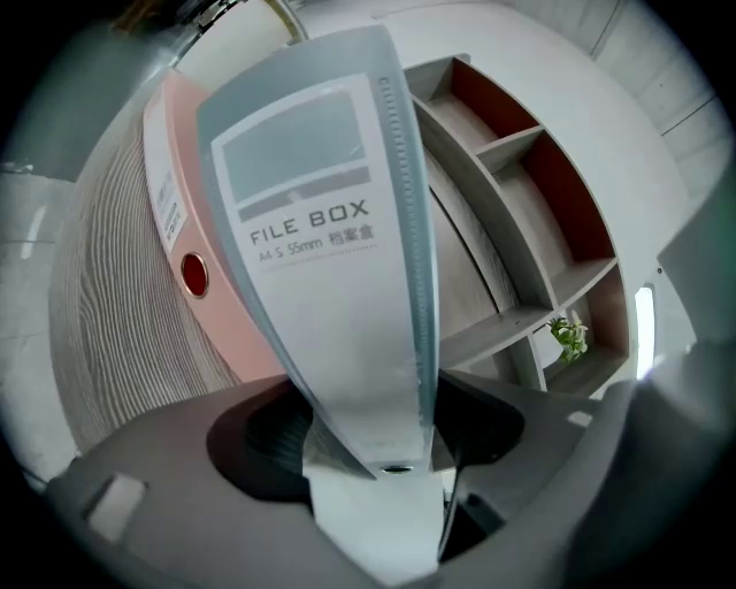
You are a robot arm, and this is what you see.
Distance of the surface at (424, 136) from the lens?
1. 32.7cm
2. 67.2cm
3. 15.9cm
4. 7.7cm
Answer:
1
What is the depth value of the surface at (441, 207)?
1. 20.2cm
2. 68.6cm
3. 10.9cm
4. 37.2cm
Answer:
4
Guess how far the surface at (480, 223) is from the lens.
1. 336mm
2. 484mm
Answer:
1
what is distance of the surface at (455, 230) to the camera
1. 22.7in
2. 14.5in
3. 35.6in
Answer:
2
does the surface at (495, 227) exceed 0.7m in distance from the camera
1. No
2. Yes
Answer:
1
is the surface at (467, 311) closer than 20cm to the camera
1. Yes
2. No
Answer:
2
